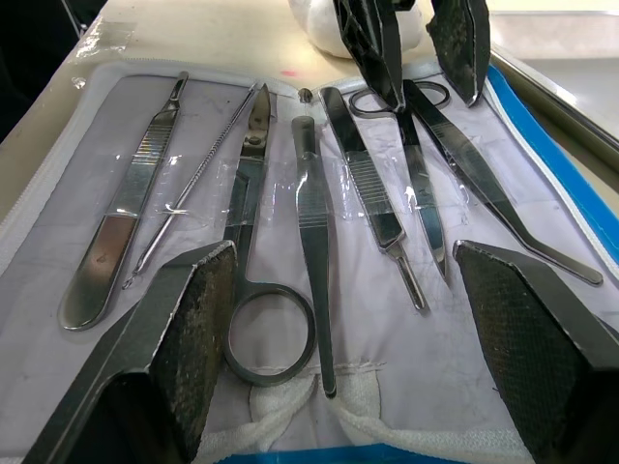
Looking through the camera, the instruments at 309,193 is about 12.4 centimeters away.
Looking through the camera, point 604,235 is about 10.7 centimeters away.
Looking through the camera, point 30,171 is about 12.3 centimeters away.
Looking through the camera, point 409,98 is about 15.7 centimeters away.
